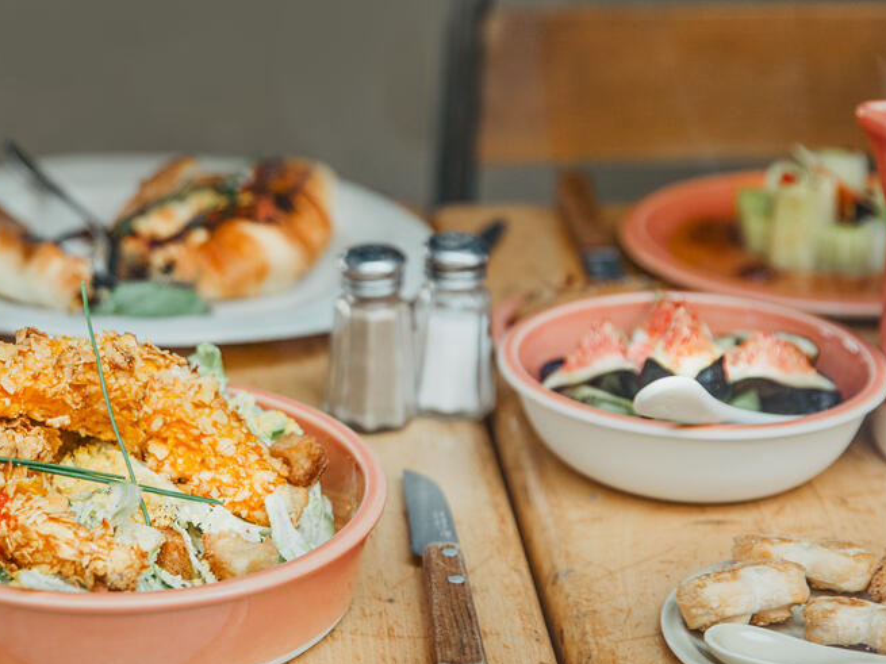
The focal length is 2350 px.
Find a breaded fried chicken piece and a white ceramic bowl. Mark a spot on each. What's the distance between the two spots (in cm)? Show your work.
Breaded fried chicken piece: at (142, 410), depth ≈ 95.2 cm
White ceramic bowl: at (702, 444), depth ≈ 103.5 cm
Difference in the image plane ≈ 24.3 cm
Depth difference = 103.5 − 95.2 = 8.3 cm
Total distance = √(difference in the image plane² + depth difference²) = √(24.3² + 8.3²) = 25.7 cm
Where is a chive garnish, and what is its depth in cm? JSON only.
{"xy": [65, 471], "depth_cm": 93.3}
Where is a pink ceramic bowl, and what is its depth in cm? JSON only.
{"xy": [102, 618], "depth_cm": 89.0}
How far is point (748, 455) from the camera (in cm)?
104.1
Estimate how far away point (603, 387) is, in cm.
110.2
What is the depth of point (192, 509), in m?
0.947
